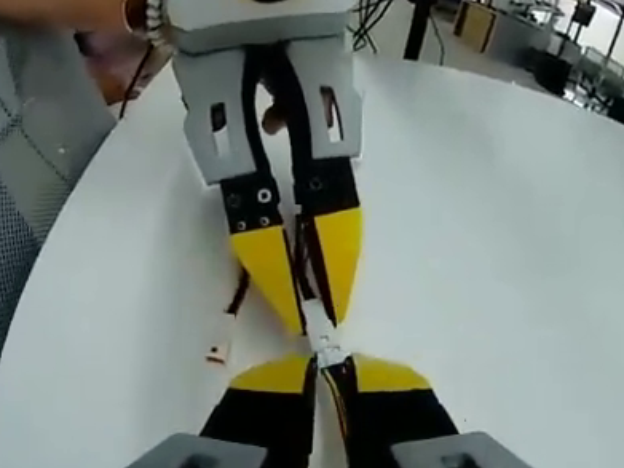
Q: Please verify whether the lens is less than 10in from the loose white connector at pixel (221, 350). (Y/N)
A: Y.
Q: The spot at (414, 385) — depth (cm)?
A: 8.6
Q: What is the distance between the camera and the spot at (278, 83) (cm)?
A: 15.0
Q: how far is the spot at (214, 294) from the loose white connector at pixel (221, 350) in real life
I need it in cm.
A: 3.4
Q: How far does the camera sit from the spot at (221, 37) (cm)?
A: 11.8
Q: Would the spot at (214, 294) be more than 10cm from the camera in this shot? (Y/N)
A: Y.
